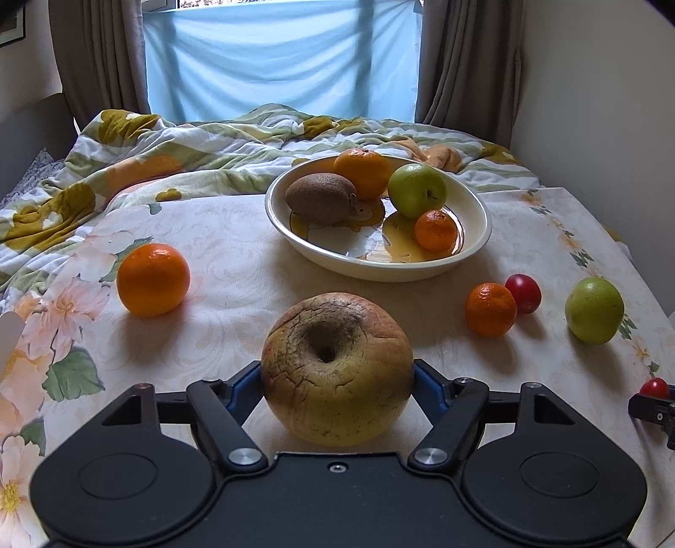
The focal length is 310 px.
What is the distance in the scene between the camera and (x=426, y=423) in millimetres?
159

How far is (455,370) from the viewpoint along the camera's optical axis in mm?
183

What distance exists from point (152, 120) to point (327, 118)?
2.080ft

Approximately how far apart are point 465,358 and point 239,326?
5.88 inches

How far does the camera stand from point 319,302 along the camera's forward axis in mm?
134

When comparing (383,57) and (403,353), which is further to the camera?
(383,57)

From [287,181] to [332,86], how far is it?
50.10 inches

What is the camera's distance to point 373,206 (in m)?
0.298

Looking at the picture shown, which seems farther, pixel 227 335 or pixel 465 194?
pixel 465 194

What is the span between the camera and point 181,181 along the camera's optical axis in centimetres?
65.0

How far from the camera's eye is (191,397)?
0.087 metres

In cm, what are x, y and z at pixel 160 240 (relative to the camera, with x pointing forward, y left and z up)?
(26.9, 17.2, 5.2)

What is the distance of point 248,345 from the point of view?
193 millimetres

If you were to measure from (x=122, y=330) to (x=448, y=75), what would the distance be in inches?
55.53

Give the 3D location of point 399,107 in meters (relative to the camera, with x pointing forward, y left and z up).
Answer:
(1.319, -0.302, 0.913)

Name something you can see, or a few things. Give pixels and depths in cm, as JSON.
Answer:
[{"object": "green apple", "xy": [594, 310], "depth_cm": 17.2}, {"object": "kiwi", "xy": [321, 197], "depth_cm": 24.8}, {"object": "large wrinkled yellow-red apple", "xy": [336, 371], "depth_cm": 11.4}, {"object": "crumpled floral quilt", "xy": [169, 148], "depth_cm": 71.1}, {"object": "cream bowl", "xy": [473, 249], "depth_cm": 21.1}, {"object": "mandarin", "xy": [436, 231], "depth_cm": 23.6}]

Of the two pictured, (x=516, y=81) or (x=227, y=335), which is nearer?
(x=227, y=335)

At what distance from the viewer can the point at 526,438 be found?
6.1 centimetres
